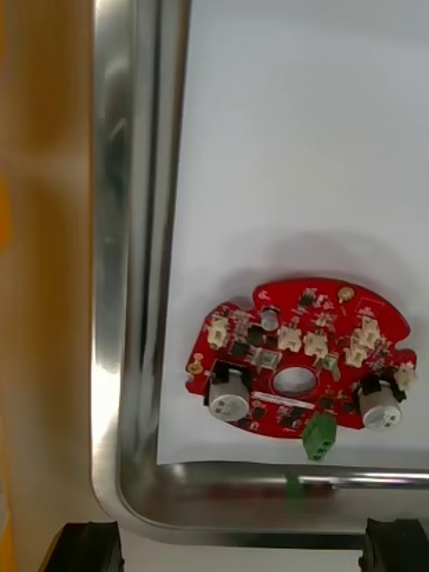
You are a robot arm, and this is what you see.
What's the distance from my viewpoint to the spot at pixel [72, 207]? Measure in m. 0.201
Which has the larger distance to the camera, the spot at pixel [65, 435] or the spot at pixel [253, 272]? spot at pixel [65, 435]
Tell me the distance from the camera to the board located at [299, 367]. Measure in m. 0.223
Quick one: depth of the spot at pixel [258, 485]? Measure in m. 0.253
